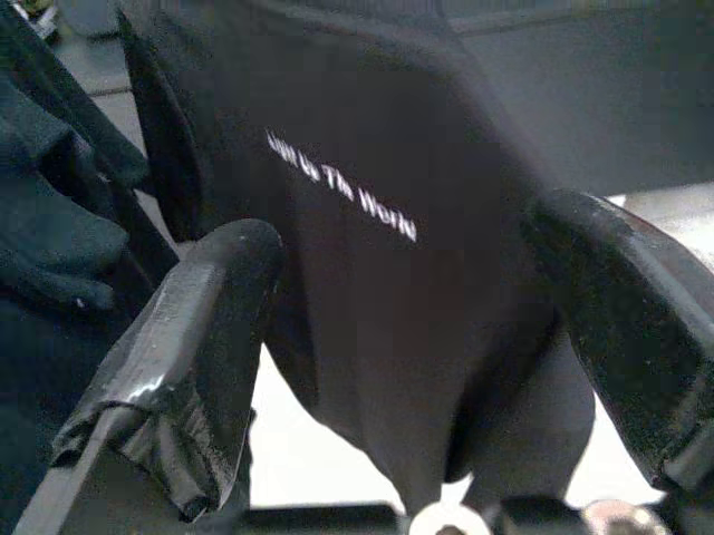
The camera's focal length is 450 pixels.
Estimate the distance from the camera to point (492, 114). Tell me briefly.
134 millimetres.
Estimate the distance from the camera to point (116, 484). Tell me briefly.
55 millimetres.
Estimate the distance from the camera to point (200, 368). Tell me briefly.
61 millimetres.
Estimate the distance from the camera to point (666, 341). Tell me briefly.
63 millimetres.
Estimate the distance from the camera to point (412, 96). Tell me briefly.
145 millimetres.
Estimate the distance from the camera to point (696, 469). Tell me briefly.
59 millimetres.
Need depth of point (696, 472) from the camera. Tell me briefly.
59 millimetres.
